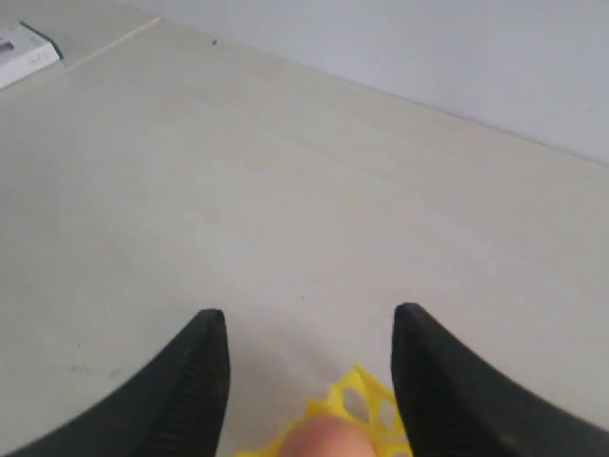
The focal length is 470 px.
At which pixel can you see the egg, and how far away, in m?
[324,441], 0.192 m

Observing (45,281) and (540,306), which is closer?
(540,306)

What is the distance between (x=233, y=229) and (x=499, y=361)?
8.14 inches

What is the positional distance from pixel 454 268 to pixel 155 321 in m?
0.208

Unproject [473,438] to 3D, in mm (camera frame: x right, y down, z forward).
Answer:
(25, 33, 69)

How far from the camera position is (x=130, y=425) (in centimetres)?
7.0

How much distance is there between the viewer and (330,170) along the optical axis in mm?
400

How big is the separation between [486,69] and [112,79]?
407 mm

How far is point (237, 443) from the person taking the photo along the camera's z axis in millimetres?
266

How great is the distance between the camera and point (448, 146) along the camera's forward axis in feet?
1.316

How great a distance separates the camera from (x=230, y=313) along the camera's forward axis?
12.61 inches

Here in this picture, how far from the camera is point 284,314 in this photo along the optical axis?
1.032 ft

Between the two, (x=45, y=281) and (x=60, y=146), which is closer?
(x=45, y=281)

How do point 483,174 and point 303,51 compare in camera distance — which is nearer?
point 483,174

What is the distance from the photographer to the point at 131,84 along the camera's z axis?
537 mm

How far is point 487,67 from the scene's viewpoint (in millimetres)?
375

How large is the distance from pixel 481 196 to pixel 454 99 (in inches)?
4.03

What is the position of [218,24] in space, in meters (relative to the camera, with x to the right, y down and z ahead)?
(-0.101, -0.221, 0.563)
